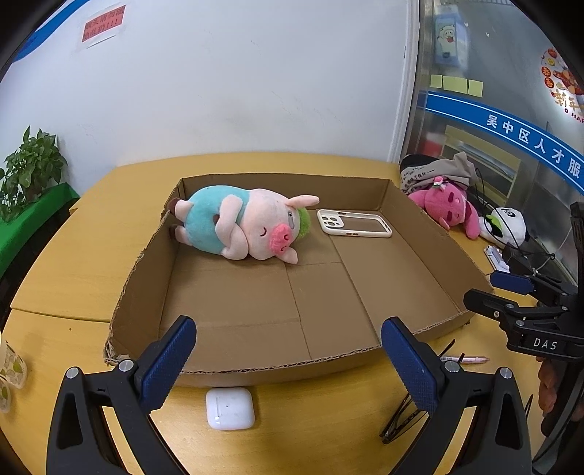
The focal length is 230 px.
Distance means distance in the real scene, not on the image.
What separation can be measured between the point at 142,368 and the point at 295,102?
0.954 meters

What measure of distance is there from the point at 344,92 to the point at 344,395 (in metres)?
1.012

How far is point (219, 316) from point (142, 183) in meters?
0.563

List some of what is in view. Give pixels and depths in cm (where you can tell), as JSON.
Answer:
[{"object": "white phone case", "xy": [354, 228], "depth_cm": 42.4}, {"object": "pink pen", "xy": [465, 359], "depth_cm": 20.4}, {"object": "paper cup", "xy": [9, 369]}, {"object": "white earbud case", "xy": [229, 407], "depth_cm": 15.7}, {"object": "shallow cardboard tray", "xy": [255, 361], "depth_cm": 20.9}, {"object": "pink plush", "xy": [447, 204], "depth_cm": 46.0}]

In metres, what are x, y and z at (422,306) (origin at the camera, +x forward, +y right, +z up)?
(0.283, 0.197, -0.081)

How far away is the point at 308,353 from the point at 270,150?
0.849 metres

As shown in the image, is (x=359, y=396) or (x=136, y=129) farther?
(x=136, y=129)

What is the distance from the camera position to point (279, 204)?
0.296 m

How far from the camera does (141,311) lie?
195 millimetres

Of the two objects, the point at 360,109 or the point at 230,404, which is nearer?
the point at 230,404

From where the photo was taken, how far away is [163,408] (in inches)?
6.09

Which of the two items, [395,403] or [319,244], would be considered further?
[319,244]

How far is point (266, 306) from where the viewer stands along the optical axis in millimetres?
267

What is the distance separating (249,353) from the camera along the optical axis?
8.51 inches

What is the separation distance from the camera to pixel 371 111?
82.5cm

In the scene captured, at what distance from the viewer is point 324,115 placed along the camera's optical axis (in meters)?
0.814

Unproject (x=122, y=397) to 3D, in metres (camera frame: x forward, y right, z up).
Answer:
(0.045, -0.053, -0.046)

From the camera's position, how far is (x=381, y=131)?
2.944 ft
